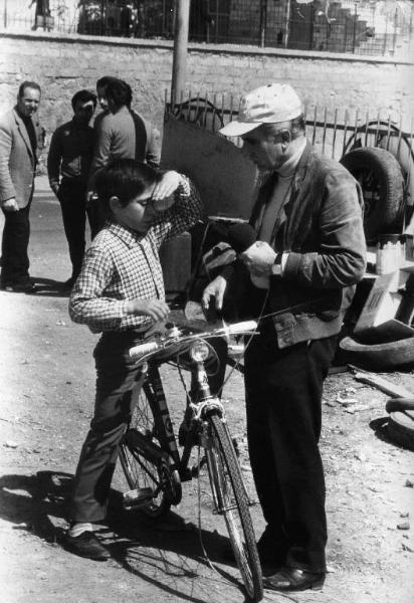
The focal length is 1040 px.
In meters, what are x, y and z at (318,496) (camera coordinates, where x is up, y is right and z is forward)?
(-0.76, 0.43, 4.04)

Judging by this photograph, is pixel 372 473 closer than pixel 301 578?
No

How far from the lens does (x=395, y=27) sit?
24.9 meters

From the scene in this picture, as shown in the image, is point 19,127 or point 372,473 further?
point 19,127

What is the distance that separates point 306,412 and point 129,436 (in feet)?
3.24

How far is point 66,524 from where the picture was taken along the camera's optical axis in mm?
4613

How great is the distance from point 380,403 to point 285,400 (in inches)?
105

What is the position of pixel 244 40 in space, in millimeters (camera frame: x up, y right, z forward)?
(5688, 822, 22641)

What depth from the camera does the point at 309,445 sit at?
4.04m

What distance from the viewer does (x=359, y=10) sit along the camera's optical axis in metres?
25.1

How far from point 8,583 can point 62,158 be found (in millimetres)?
5985

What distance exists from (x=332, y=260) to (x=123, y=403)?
3.61 feet

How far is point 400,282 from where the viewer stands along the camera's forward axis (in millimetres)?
7766

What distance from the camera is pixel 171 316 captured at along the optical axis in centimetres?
457

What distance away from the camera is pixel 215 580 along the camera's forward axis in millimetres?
4160

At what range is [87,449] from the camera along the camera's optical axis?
14.2 ft

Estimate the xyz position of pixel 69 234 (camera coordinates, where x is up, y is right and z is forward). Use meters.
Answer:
(0.62, -1.27, 9.60)

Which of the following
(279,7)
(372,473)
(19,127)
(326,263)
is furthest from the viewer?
(279,7)

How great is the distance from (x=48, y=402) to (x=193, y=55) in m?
15.6

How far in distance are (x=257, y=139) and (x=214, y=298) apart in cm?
71

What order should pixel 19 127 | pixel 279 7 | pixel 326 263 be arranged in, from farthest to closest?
pixel 279 7, pixel 19 127, pixel 326 263

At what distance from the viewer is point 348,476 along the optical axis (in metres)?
5.39
